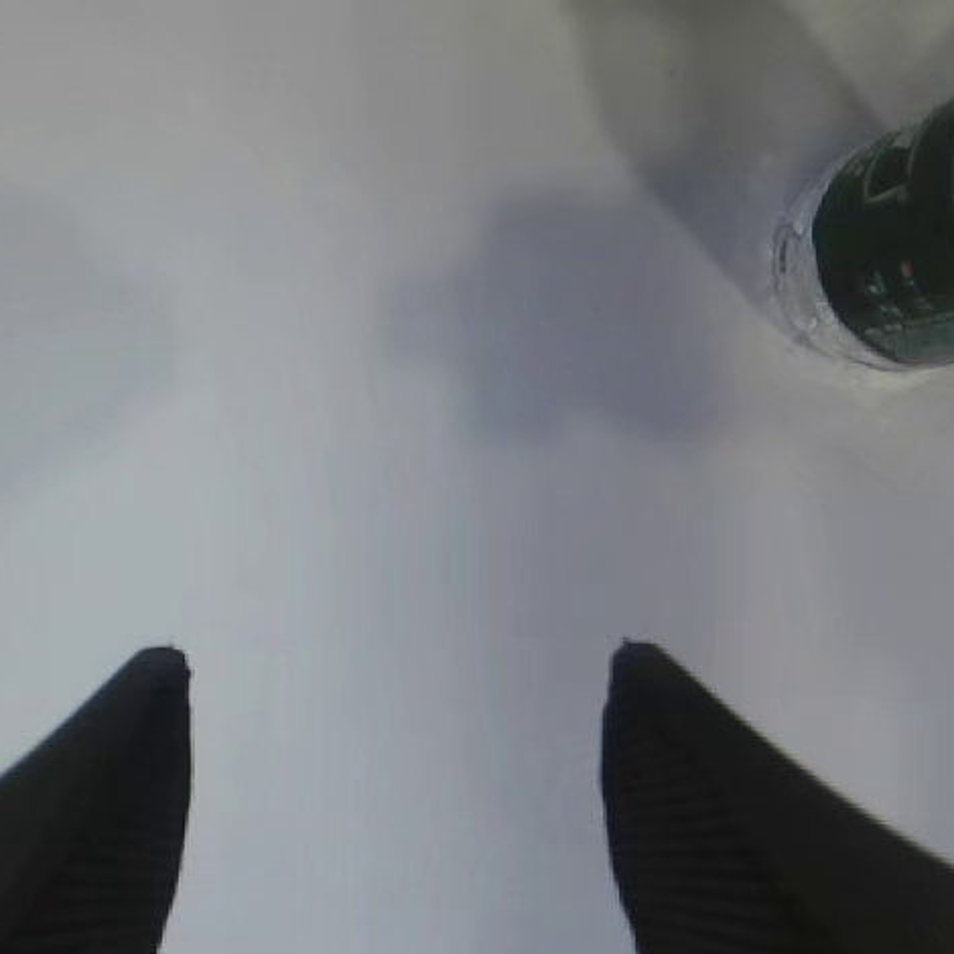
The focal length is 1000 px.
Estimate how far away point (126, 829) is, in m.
0.095
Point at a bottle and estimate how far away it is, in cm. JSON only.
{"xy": [918, 244], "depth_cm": 20.7}
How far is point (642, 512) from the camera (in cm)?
27.0
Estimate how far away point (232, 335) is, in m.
0.260
